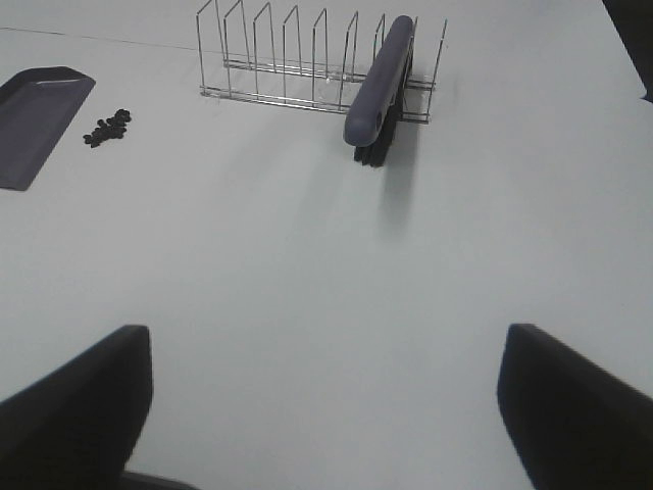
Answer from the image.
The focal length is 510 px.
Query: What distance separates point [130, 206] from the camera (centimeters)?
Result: Roughly 52.1 centimetres
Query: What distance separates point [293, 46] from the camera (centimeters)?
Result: Roughly 77.0 centimetres
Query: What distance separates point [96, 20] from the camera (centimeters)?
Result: Roughly 80.5 centimetres
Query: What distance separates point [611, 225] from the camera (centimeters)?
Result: Roughly 52.4 centimetres
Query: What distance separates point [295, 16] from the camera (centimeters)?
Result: Roughly 83.9 centimetres
